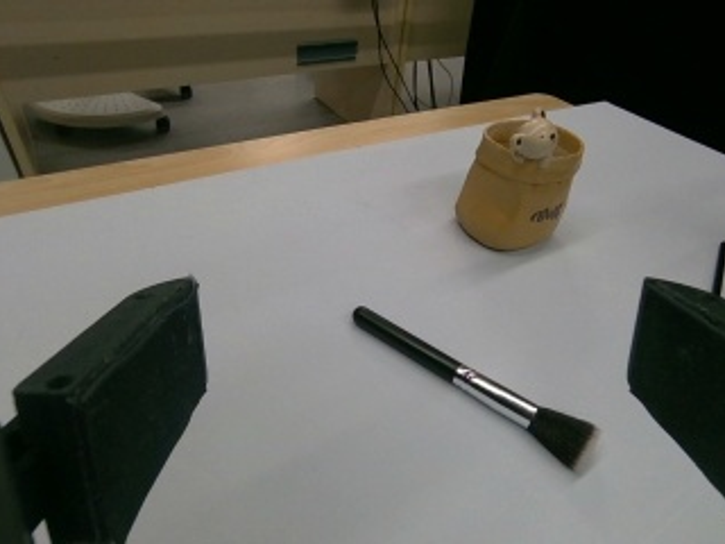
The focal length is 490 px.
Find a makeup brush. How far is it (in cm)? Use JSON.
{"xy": [567, 436], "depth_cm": 24.0}
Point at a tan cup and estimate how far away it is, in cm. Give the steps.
Position in the image: (513, 198)
Opposite edges: (472, 167), (565, 203)
Apparent span = sqrt((565 - 472)**2 + (203 - 167)**2) = 100 px
Actual span ~ 7.4 cm
Depth = focal length * actual span / apparent span = 490 * 7.4 / 100 = 36.3 cm
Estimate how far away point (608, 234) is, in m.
0.41
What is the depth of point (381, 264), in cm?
35.6
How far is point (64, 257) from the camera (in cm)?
33.2
